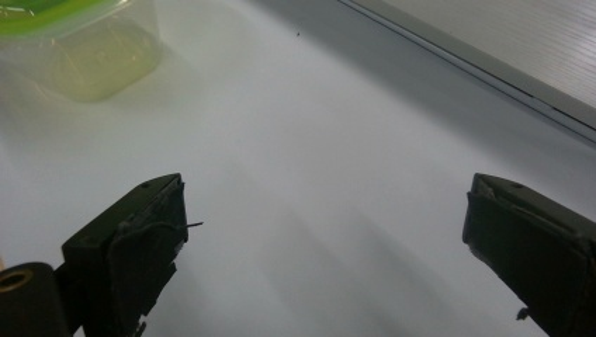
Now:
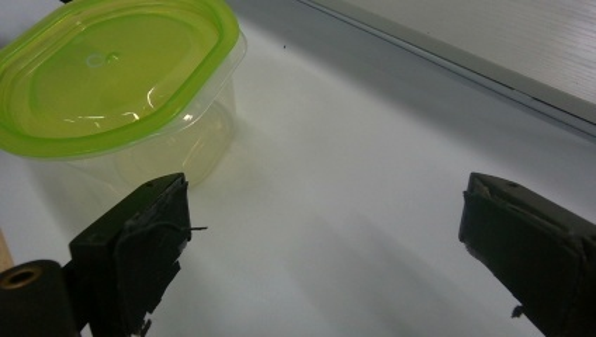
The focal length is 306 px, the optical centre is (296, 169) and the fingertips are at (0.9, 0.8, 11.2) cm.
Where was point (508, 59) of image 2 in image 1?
[530, 66]
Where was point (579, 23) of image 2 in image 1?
out of view
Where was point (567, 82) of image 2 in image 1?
[589, 94]
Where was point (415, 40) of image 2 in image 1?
[433, 37]
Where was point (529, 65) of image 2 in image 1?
[551, 73]
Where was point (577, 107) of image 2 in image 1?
[593, 119]
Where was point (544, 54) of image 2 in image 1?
[566, 63]
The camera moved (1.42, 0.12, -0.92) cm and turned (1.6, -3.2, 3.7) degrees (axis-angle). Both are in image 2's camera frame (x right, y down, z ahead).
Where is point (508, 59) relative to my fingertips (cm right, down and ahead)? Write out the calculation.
Match in image 1: (530, 66)
Lens distortion: small
Without the rotation = (530, 66) rotated by (-1.6, 3.2, -3.7) degrees = (548, 55)
Disparity in x = 548 - 508 = 40 px
Pixels from centre = 548 - 296 = 252 px
Depth = (focal length * move right - pixels from centre * move ahead) / disparity = (306 * 1.42 - 252 * (-0.92)) / 40 = (434.52 - (-231.84)) / 40 = 666.36 / 40 = 16.7 cm
Right of the camera ~ 11.7 cm
Down from the camera ~ -6.1 cm
Offset = (right, down, depth) - fingertips = (11.7, -6.1, 16.7) - (0.9, 0.8, 11.2) = (10.8, -6.9, 5.5) cm
Between the fingers? no
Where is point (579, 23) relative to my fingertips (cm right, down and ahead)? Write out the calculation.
Match in image 1: out of view, so can't triangulate
Depth by eye ~ 17.1 cm
Right of the camera = (x - centre x) * depth / focal length = (579 - 296) * 17.1 / 306 = 15.8 cm
Down from the camera = (y - centre y) * depth / focal length = (23 - 169) * 17.1 / 306 = -8.2 cm
Offset = (right, down, depth) - fingertips = (15.8, -8.2, 17.1) - (0.9, 0.8, 11.2) = (14.9, -9.0, 5.9) cm
Between the fingers? no
